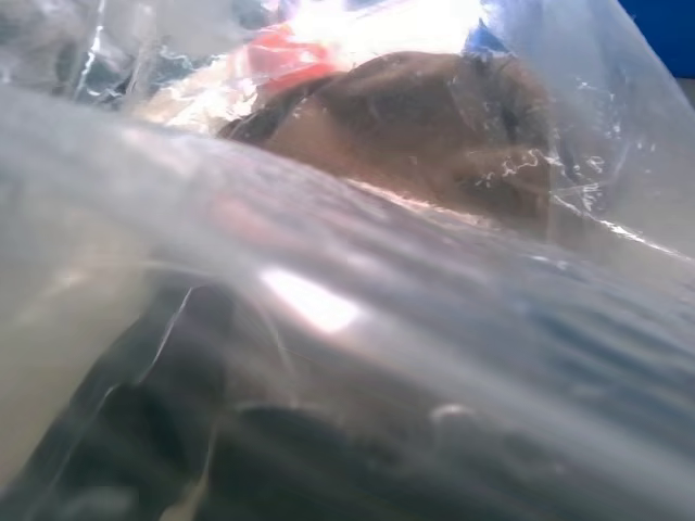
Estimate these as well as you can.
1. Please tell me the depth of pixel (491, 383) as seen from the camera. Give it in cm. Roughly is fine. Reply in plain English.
Pixel (491, 383) lies at roughly 13 centimetres from the camera.
